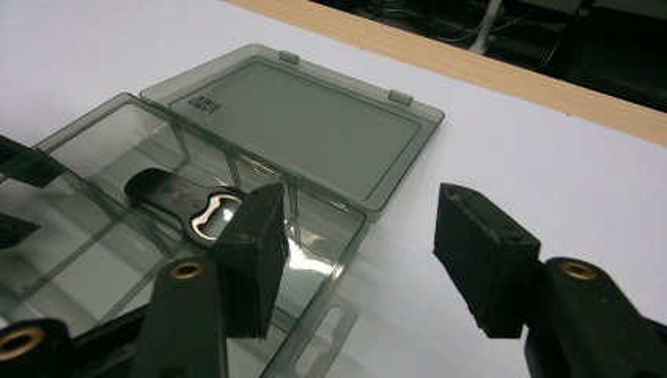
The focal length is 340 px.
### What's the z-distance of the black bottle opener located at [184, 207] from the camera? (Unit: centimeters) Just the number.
21.6

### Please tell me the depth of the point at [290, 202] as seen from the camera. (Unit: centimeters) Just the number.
21.5

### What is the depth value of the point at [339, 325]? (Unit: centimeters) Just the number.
15.3

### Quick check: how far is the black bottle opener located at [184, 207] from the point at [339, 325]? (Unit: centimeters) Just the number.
12.5

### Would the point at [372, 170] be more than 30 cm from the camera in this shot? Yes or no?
no

